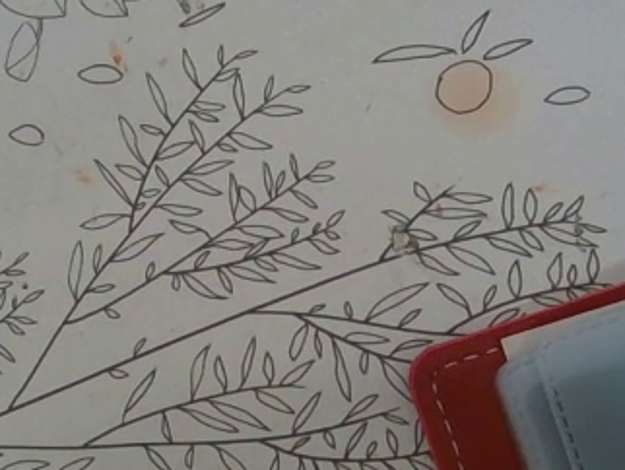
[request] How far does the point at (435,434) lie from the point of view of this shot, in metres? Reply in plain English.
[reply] It's about 0.109 m away.
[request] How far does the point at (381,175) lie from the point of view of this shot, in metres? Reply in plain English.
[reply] It's about 0.117 m away.
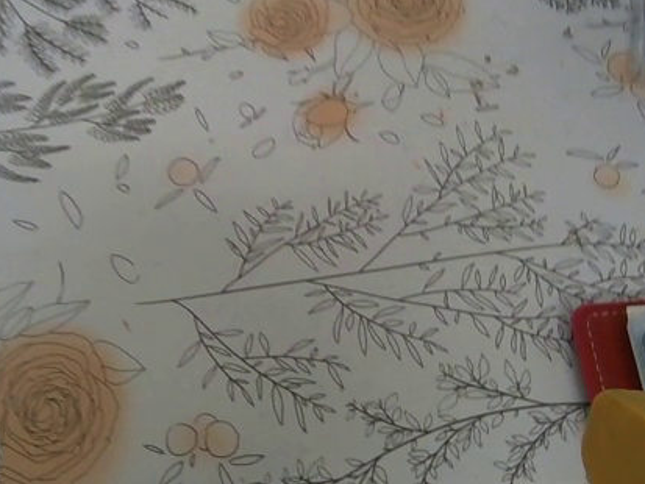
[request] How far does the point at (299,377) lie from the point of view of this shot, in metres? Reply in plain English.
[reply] It's about 0.173 m away.
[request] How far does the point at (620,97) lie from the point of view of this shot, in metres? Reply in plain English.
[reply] It's about 0.209 m away.
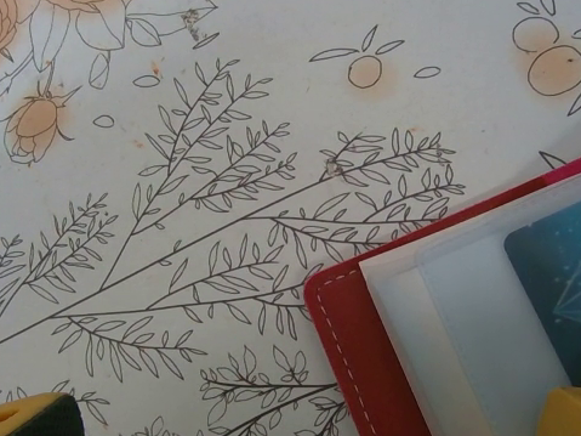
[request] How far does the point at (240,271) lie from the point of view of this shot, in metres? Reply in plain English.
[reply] It's about 0.116 m away.
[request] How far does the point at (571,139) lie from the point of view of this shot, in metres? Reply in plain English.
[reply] It's about 0.105 m away.
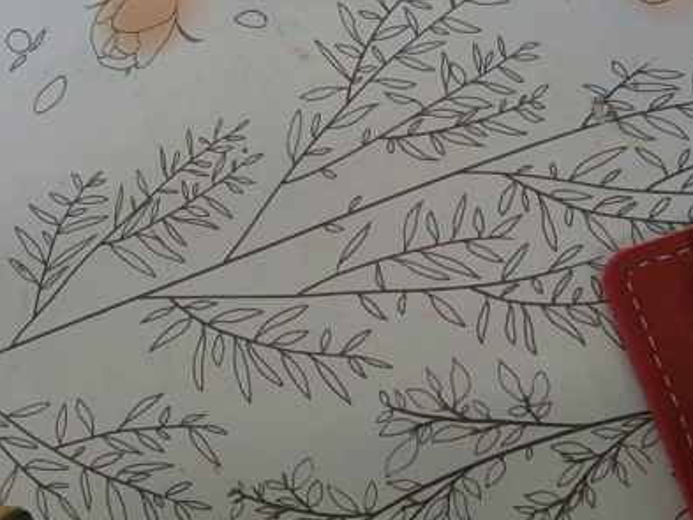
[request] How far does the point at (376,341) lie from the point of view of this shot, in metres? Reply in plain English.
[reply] It's about 0.110 m away.
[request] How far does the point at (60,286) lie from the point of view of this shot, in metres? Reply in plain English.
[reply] It's about 0.121 m away.
